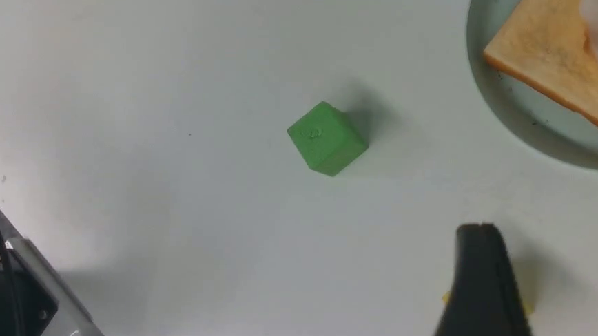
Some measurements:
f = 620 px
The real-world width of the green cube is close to 3.9 cm.
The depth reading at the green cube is 41.3 cm.
